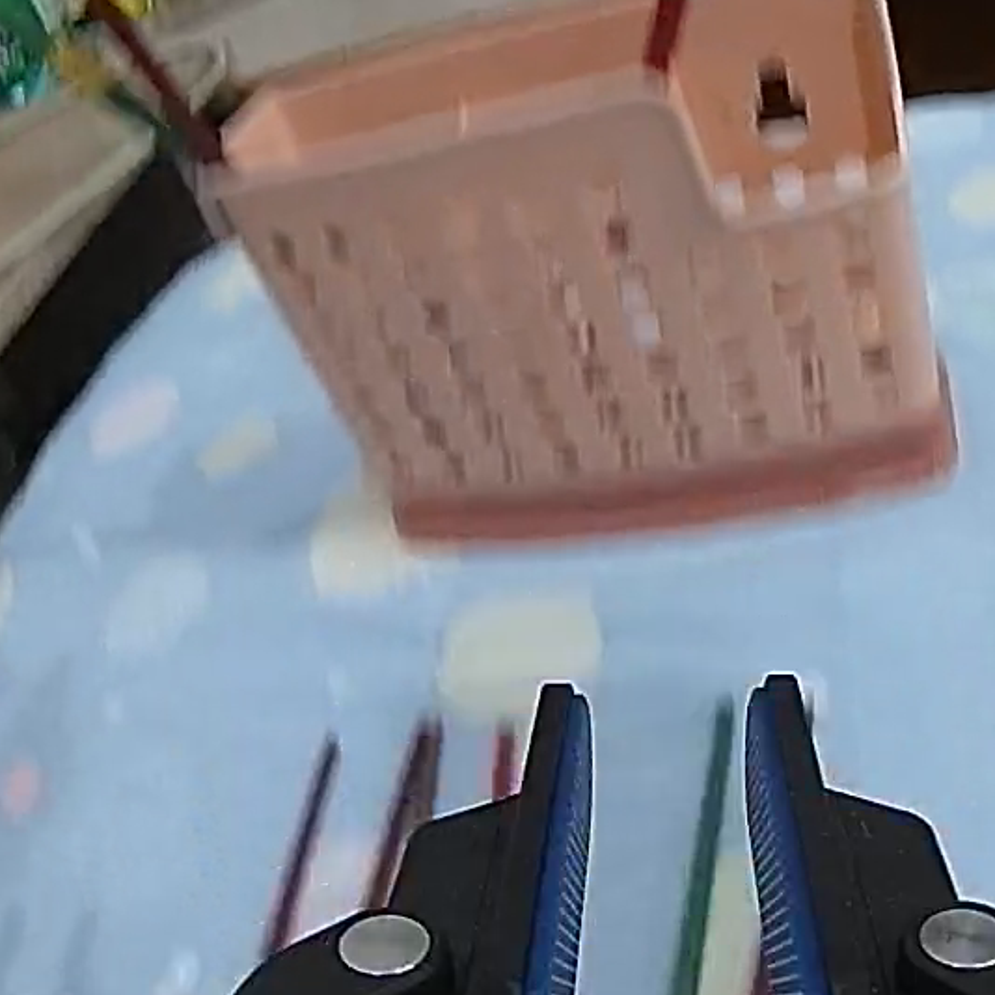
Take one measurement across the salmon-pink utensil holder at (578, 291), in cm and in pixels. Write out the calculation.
Actual size ≈ 15.7 cm
Edge pixels: (536, 12), (618, 529)
Apparent size = √((618 - 536)² + (529 - 12)²) = 523 px
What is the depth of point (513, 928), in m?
0.083
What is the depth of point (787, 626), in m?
0.315
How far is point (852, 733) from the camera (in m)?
0.285
